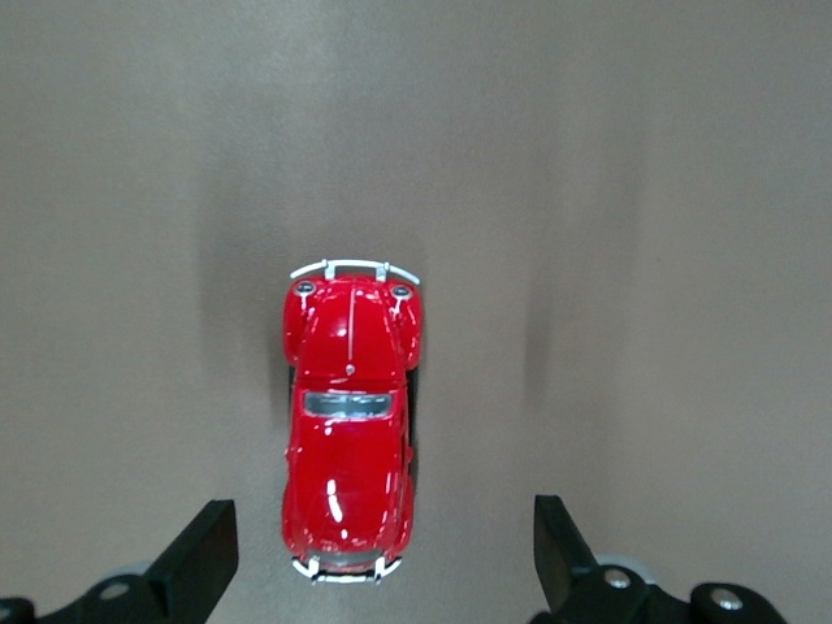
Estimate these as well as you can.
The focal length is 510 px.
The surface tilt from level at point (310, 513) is 17°.
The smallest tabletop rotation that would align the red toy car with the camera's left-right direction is 88°.
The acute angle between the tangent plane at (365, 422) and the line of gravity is 79°.
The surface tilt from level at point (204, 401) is 0°.
